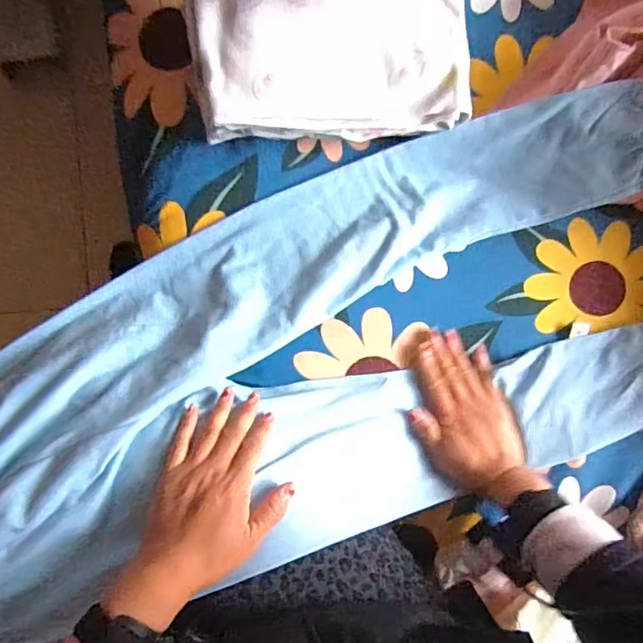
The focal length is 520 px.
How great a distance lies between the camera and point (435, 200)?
548 mm

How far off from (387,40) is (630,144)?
251 mm

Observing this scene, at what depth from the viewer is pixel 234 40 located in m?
0.502

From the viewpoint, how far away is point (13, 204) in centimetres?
140.5

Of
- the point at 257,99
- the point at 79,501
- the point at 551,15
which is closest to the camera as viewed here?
the point at 79,501

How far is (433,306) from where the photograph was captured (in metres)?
0.551

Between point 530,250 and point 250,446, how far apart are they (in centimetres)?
35.8

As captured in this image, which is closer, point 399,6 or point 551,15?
point 399,6

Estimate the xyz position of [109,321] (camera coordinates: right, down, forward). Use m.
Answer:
(-0.207, 0.003, 0.519)

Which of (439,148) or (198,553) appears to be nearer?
(198,553)

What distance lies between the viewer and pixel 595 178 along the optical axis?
528 mm

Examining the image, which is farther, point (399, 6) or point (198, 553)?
point (399, 6)

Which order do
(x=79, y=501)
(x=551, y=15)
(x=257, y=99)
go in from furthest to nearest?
1. (x=551, y=15)
2. (x=257, y=99)
3. (x=79, y=501)

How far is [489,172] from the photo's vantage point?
0.545 meters

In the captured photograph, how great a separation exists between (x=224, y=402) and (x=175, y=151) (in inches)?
10.80

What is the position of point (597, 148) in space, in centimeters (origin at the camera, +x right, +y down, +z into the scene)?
(26.9, -16.5, 51.7)

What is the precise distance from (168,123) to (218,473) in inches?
14.50

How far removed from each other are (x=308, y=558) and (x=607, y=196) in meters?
0.454

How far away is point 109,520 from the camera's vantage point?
0.444m

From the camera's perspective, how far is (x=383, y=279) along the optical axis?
0.541 metres

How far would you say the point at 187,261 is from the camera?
545mm

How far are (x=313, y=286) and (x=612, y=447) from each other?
35.0cm

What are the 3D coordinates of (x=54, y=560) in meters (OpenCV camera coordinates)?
(-0.226, 0.204, 0.428)
